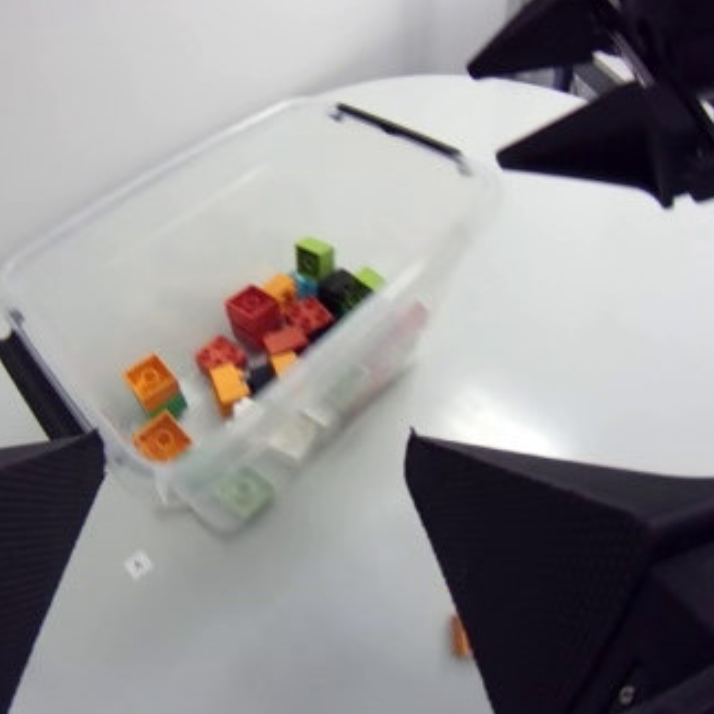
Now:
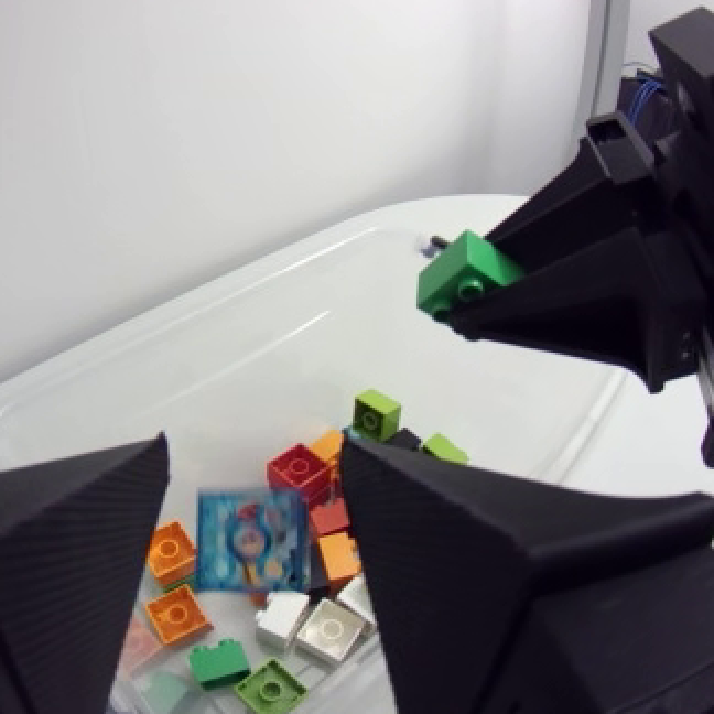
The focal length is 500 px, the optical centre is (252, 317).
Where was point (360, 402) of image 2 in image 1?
[299, 247]
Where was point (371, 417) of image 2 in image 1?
[309, 259]
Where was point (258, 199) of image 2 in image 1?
[207, 94]
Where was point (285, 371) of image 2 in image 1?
[230, 223]
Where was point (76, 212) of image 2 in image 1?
[46, 125]
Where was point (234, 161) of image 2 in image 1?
[181, 64]
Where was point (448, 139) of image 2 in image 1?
[386, 26]
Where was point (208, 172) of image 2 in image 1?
[158, 76]
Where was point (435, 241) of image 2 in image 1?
[341, 107]
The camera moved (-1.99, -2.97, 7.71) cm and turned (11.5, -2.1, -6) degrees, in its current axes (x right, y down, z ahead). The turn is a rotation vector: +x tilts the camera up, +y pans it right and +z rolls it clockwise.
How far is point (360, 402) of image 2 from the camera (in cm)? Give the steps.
Same point in image 1: (299, 247)
Lens distortion: small
With the camera's turn undone = (299, 247) rotated by (-11.5, 2.1, 6) degrees = (319, 354)
Disparity in y = 354 - 402 = -48 px
Pixels from centre = 354 - 317 = 37 px
Depth = (focal length × move down - pixels from centre × move ahead) / disparity = (500 × (-2.97) - 37 × 7.71) / (-48) = (-1485 - 285.27) / (-48) = -1770.27 / (-48) = 36.9 cm
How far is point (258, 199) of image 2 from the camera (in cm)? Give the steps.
Same point in image 1: (207, 94)
Lens distortion: too large to triangulate
Estimated depth ≈ 60.0 cm
